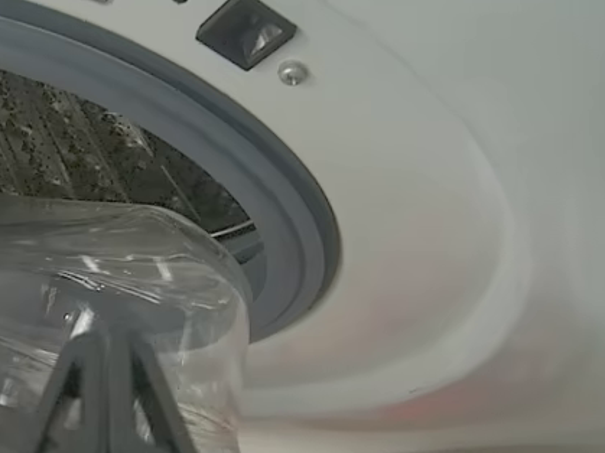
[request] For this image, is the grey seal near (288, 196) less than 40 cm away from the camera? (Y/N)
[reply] Y.
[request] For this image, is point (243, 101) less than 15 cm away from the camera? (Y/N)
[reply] N.
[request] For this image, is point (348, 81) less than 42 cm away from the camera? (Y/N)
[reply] Y.
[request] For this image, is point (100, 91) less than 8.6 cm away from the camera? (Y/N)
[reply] N.
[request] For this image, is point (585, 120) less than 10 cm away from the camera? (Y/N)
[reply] N.
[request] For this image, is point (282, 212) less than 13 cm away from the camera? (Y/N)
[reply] N.
